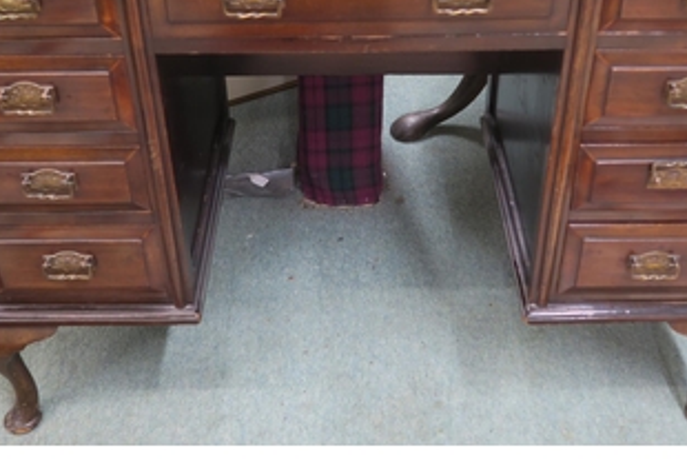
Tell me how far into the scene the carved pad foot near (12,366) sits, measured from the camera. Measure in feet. 5.8 feet
